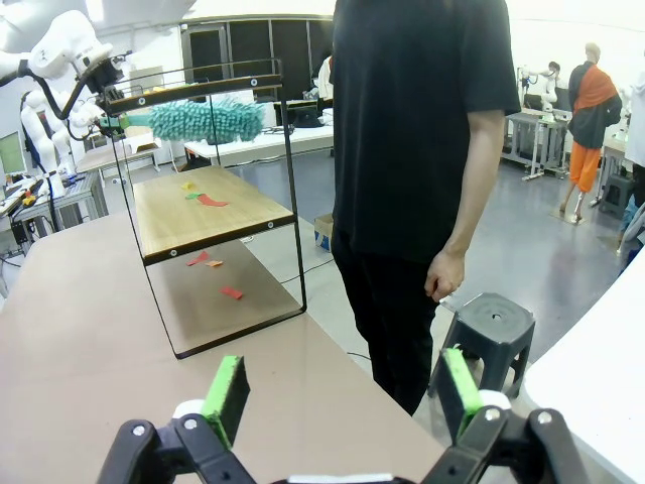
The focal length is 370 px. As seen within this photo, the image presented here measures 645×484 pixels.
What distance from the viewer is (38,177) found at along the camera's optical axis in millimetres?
2002

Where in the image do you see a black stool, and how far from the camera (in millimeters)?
[488,323], 1127 millimeters

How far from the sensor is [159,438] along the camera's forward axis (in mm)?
87

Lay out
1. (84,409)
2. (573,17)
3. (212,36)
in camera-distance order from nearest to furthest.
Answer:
(84,409), (573,17), (212,36)

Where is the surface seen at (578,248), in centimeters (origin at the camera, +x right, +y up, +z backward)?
(198.1, 2.6, -231.7)

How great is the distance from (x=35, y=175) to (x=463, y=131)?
279.7 cm

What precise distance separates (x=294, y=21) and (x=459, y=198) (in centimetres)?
712.1

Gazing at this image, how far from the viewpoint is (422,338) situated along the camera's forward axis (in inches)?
33.86

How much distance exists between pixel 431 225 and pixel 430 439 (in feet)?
1.413

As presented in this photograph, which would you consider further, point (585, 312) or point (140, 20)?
point (140, 20)

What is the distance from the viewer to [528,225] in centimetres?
272.8

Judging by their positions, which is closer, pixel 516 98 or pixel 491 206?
pixel 516 98

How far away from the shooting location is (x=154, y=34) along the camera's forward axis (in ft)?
16.147

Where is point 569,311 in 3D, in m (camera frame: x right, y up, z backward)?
(1.414, -0.338, -1.721)

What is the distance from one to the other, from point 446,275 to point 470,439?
0.579m

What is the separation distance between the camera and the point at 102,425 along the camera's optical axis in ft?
1.174

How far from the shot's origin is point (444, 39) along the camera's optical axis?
50.3 cm

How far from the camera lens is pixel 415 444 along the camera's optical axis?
0.335 metres
